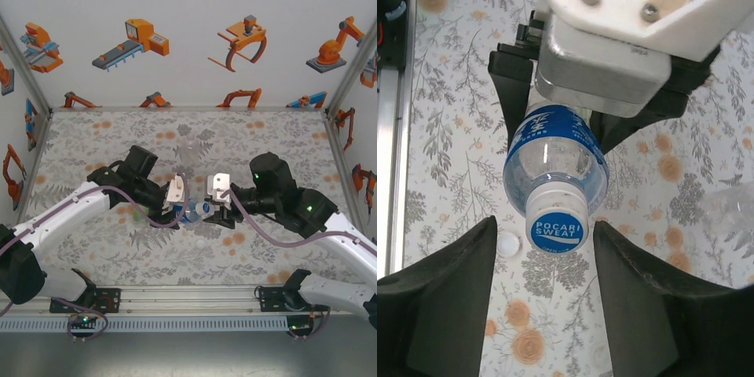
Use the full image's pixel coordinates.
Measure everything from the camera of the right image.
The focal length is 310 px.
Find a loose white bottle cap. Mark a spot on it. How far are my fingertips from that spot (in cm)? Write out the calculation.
Where the fingertips would meet: pixel (545, 226), depth ≈ 14.9 cm
Loose white bottle cap: pixel (507, 245), depth ≈ 39.4 cm
Forward = object depth - fingertip depth = 39.4 - 14.9 = 24.5 cm
Right of the fingertips ≈ -5.1 cm
Down from the fingertips ≈ 5.5 cm
Distance = sqrt(forward^2 + right^2 + down^2) = sqrt(24.5^2 + (-5.1)^2 + 5.5^2) = 25.6 cm
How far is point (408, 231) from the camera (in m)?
0.378
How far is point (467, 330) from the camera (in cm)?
9.4
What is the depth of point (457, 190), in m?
0.402
